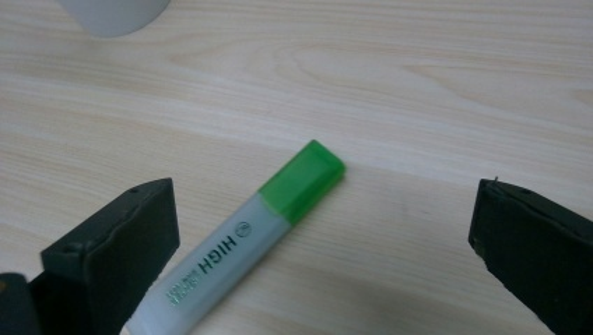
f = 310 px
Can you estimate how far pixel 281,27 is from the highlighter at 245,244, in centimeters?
around 15.4 centimeters
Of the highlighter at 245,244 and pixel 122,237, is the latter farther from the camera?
no
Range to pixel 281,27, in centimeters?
around 21.3 centimeters
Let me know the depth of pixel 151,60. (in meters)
around 0.217 meters
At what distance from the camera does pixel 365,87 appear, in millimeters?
around 181 millimeters
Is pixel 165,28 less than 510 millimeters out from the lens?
yes
